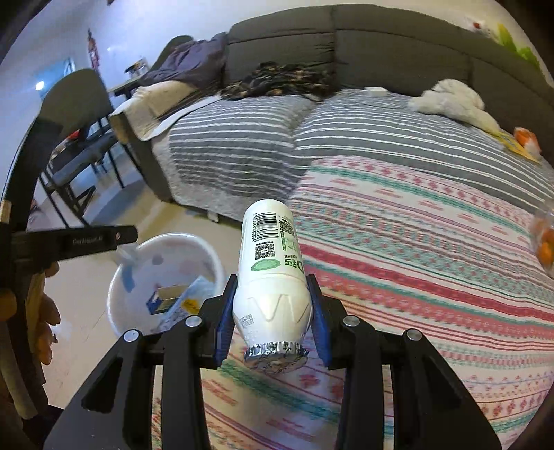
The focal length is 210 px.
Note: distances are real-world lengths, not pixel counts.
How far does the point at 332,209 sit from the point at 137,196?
1.211 metres

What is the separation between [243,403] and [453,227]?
12.73 inches

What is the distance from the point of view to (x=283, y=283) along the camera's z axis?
93 millimetres

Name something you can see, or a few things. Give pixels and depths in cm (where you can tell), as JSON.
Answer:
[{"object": "white yogurt bottle", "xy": [270, 263], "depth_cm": 10.1}, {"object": "bin", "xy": [125, 294], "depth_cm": 26.8}, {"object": "white plush toy", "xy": [450, 100]}, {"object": "patterned tablecloth", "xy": [416, 260], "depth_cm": 20.2}]

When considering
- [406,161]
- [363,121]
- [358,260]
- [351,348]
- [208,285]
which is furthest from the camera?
[363,121]

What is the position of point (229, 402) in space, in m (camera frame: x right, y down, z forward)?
(-0.037, 0.148, 0.135)

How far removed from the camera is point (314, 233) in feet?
0.835

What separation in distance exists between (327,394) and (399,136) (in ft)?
1.347

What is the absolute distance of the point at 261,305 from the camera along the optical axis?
85 mm

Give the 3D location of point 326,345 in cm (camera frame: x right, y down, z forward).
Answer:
(2.0, 4.3, 6.9)

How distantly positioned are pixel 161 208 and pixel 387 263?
0.992 m

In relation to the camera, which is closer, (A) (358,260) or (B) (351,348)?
(B) (351,348)

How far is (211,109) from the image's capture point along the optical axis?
1.883 feet

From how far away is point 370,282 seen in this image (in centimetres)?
19.7

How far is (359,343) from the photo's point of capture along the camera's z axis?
63 mm

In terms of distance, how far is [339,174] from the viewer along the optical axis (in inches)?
12.61

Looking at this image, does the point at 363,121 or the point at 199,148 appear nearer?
the point at 363,121

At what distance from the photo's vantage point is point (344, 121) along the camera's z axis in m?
0.381
